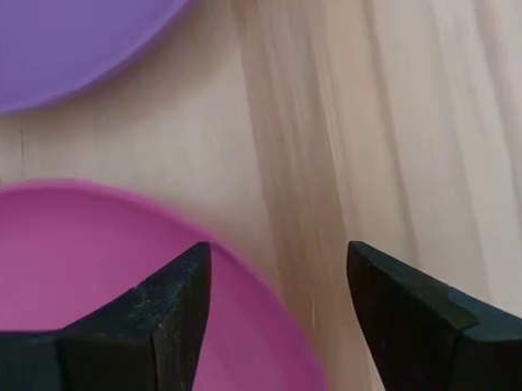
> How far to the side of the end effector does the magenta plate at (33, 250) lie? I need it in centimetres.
left by 9.5 cm
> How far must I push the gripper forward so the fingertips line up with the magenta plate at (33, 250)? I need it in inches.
1.1 in
